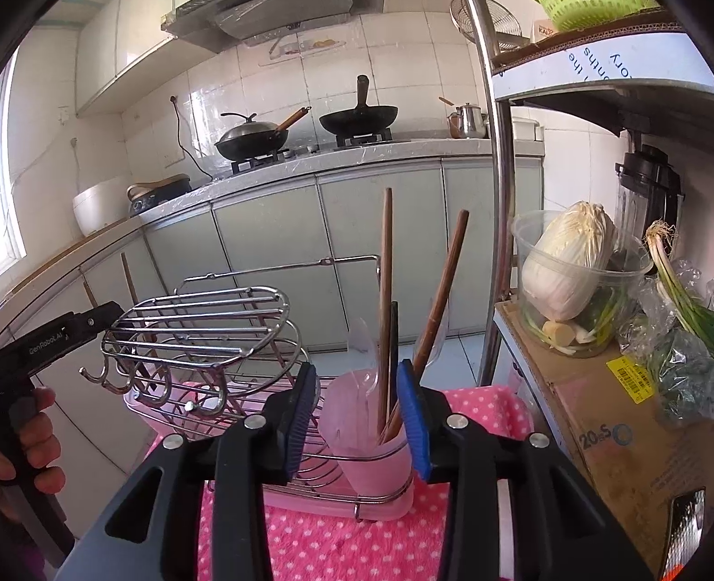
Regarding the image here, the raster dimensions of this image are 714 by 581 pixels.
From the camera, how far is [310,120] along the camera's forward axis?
3.996 feet

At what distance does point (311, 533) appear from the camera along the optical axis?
21.0cm

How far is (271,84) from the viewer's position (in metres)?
1.11

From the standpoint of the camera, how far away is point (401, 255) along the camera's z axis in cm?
95.4

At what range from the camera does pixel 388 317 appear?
15.7 centimetres

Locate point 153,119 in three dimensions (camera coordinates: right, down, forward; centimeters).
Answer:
(-123.9, -105.5, 114.9)

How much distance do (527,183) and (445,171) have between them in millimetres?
307

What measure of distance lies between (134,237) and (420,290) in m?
1.17

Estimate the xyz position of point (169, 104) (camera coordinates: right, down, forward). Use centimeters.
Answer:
(-110.7, -110.6, 111.3)

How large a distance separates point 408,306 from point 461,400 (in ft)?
2.43

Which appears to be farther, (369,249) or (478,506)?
(369,249)

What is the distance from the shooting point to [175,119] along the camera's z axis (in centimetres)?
116.8

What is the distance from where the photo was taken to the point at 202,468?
0.199 ft

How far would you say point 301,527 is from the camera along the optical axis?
217mm

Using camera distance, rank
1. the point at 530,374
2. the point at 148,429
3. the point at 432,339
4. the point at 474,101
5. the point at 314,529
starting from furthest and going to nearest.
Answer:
the point at 474,101
the point at 148,429
the point at 530,374
the point at 314,529
the point at 432,339

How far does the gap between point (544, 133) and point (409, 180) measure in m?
0.53

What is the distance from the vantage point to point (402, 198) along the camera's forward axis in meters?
0.86

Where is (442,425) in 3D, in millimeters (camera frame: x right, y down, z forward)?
(26, 41, 76)

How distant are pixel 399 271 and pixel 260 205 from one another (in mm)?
532

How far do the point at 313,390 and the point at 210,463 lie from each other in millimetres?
55

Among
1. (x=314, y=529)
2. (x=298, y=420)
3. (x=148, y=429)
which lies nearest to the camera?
(x=298, y=420)

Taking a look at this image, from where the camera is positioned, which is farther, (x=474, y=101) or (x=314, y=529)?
(x=474, y=101)
